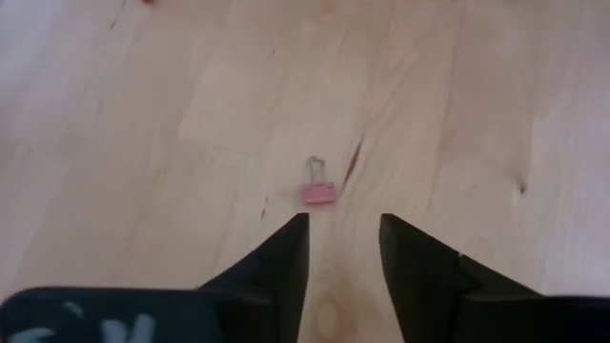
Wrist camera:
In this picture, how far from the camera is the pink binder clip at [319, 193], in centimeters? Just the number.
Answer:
15.9
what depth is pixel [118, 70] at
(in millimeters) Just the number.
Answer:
180
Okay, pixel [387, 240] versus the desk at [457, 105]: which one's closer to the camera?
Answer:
pixel [387, 240]
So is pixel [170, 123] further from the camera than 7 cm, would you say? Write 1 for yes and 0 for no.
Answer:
1
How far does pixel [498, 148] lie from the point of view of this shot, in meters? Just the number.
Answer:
0.168
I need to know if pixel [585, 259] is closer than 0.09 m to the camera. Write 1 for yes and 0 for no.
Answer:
0
